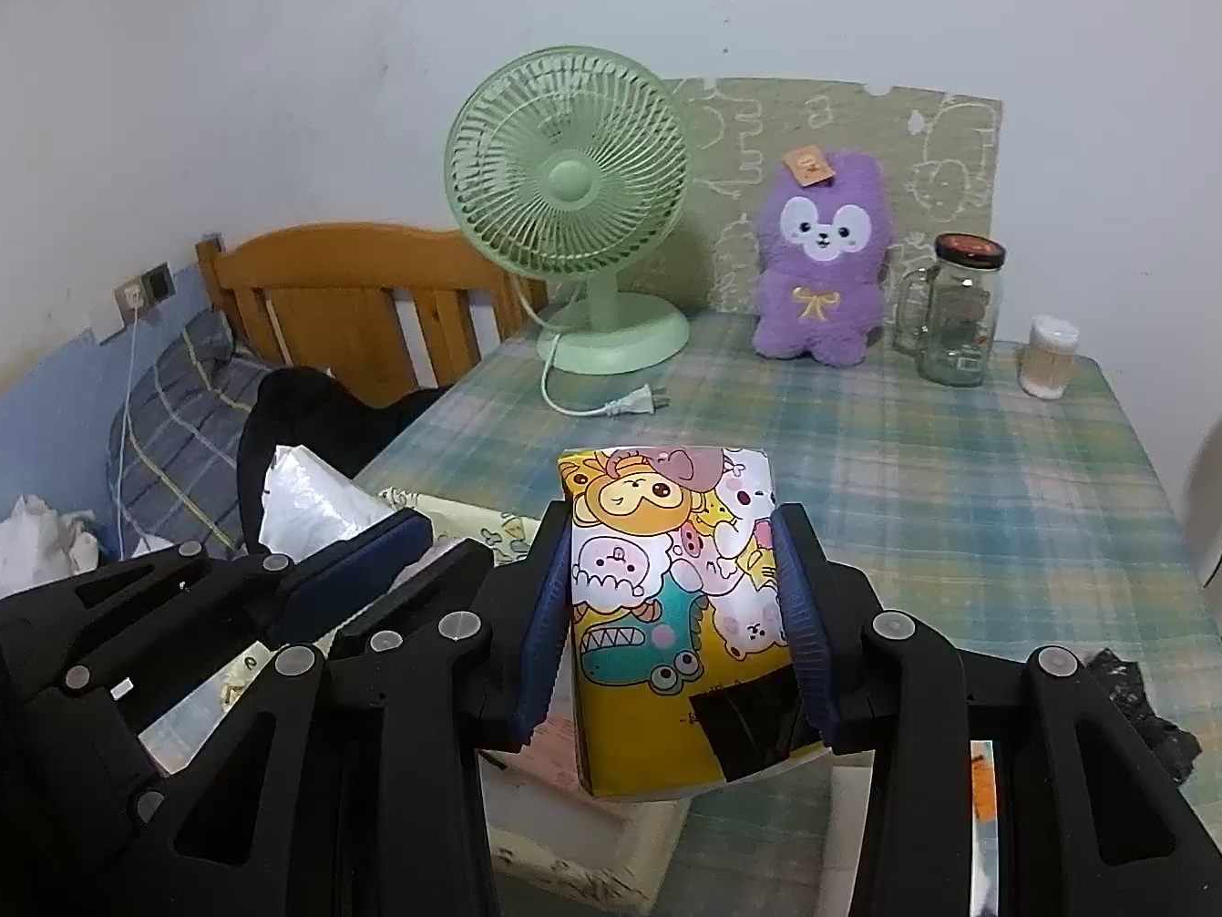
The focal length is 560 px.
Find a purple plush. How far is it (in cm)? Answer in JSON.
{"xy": [828, 233], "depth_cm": 52.9}
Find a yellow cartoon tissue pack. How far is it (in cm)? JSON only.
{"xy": [687, 698], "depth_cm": 8.9}
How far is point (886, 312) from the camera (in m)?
0.619
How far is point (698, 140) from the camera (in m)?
0.600
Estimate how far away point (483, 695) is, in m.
0.068
